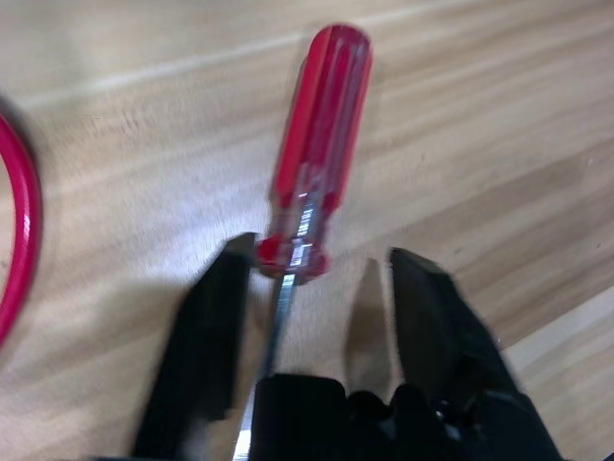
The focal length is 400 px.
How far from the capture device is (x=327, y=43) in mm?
130

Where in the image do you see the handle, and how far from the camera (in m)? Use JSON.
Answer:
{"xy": [321, 131], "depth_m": 0.125}

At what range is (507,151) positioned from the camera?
15.4 centimetres

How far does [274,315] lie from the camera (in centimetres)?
12.3

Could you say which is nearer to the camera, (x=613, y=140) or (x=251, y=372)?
(x=251, y=372)

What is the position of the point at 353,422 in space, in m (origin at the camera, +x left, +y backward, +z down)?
(-0.007, -0.060, 0.029)

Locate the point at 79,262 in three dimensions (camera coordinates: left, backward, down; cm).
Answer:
(6.9, -11.9, 1.0)

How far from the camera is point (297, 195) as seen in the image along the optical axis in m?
0.117

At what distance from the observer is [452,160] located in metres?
0.149

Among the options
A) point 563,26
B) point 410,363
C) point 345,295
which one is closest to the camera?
point 410,363

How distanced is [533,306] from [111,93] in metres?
0.163

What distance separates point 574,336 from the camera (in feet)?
0.469

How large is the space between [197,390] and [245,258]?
0.040 m

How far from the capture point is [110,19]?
137 millimetres

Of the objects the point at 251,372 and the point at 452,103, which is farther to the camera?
the point at 452,103

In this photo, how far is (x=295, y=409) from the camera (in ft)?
0.197

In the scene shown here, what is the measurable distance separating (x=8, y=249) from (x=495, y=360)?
0.134m

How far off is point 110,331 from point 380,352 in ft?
0.275
